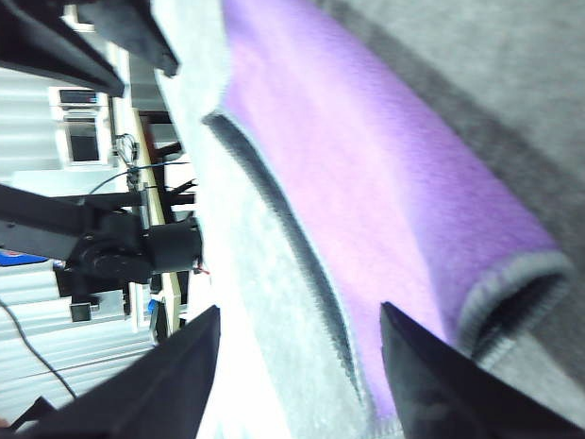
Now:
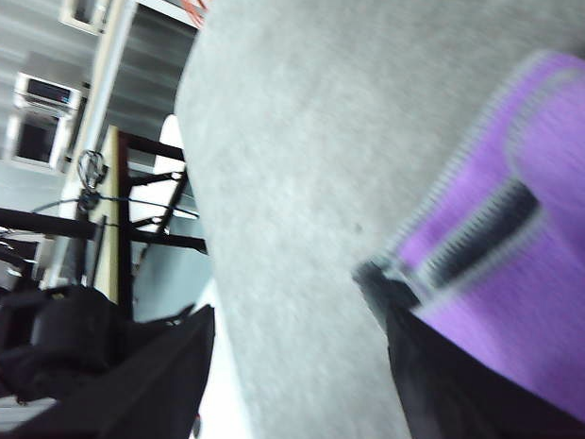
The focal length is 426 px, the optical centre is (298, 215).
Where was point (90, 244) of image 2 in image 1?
[142, 209]
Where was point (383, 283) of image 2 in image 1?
[227, 123]
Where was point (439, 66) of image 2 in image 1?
out of view
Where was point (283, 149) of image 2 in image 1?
[203, 71]
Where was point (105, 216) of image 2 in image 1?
[145, 182]
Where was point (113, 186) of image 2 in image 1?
[145, 158]
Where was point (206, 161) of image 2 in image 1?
[177, 103]
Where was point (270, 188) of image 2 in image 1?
[204, 102]
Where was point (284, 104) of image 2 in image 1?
[197, 38]
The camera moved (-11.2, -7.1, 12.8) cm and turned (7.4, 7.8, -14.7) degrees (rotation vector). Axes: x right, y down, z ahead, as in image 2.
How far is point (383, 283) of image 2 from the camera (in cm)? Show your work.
Match in image 1: (227, 123)
Lens distortion: small
Corrected for the turn = (227, 123) rotated by (-7.4, -7.8, 14.7) degrees = (188, 155)
Parallax in x = 188 - 383 = -195 px
Pixels from centre = 188 - 298 = -110 px
Depth = (focal length · move right - pixels from centre · move ahead) / parallax = (426 · (-11.2) - (-110) · 12.8) / (-195) = (-4771.2 - (-1408)) / (-195) = -3363.2 / (-195) = 17.2 cm
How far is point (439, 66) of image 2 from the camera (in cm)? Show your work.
Match in image 1: out of view, so can't triangulate
Estimated depth ≈ 19.8 cm
